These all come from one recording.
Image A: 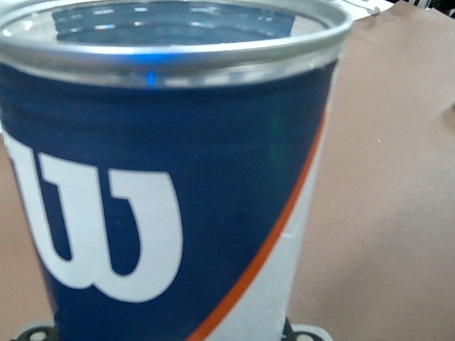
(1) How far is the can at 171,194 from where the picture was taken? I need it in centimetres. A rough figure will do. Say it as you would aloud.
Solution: seven centimetres
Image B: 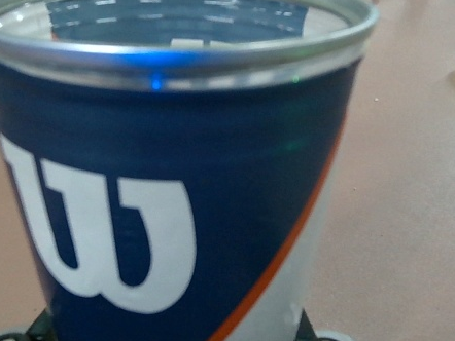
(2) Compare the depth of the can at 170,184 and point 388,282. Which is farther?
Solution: point 388,282
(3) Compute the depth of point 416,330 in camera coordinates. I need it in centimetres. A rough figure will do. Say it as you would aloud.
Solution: twenty-six centimetres
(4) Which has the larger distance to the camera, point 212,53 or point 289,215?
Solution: point 289,215
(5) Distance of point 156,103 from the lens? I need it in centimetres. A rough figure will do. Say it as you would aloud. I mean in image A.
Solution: six centimetres
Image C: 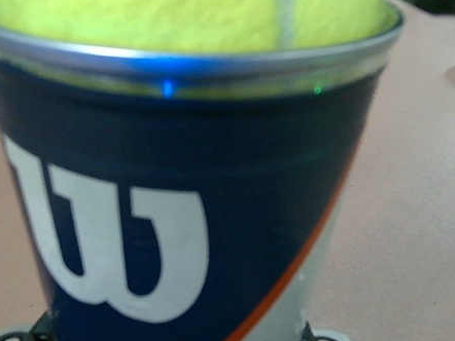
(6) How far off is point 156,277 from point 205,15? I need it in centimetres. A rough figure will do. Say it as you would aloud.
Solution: five centimetres
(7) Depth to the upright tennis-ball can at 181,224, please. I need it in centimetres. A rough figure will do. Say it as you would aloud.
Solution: seven centimetres
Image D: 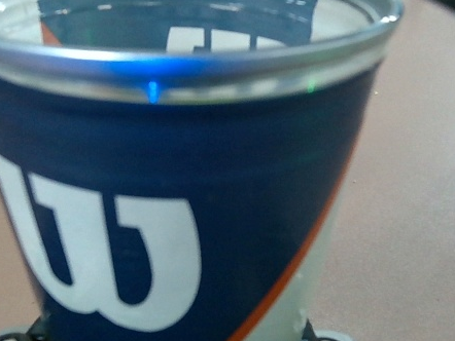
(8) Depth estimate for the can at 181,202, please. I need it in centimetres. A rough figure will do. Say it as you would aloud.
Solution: seven centimetres
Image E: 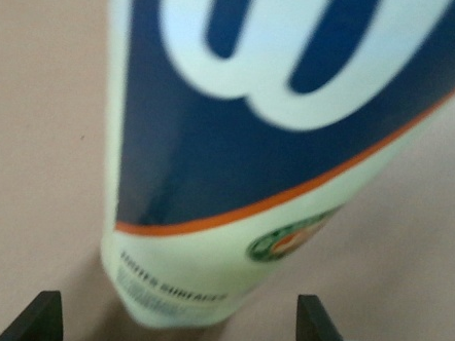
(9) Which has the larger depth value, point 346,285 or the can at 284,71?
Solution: point 346,285
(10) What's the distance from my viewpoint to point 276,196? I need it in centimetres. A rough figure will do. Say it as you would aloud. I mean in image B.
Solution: eight centimetres
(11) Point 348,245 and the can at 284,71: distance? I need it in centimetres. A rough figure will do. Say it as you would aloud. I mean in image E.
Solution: nineteen centimetres
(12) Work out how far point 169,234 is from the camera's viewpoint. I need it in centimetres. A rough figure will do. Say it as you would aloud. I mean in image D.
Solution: seven centimetres
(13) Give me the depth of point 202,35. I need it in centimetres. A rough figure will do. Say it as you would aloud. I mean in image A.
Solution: twelve centimetres
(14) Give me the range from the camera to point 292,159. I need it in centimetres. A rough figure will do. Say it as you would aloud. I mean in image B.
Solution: eight centimetres
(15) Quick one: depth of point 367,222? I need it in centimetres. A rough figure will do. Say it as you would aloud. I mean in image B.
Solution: thirty-four centimetres
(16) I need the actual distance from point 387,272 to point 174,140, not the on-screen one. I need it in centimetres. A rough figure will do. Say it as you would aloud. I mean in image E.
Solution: twenty centimetres
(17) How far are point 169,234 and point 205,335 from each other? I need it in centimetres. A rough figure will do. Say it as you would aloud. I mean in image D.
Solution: three centimetres
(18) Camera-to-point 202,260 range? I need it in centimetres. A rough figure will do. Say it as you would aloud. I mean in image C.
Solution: seven centimetres
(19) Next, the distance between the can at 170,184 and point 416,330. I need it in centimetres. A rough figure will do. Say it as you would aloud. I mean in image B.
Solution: twenty-five centimetres
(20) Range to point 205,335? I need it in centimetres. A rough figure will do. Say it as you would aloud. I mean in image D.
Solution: eight centimetres
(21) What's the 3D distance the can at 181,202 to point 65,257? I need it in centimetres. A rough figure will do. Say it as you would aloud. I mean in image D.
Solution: three centimetres
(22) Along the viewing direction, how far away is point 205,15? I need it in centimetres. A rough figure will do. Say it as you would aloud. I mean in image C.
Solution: six centimetres
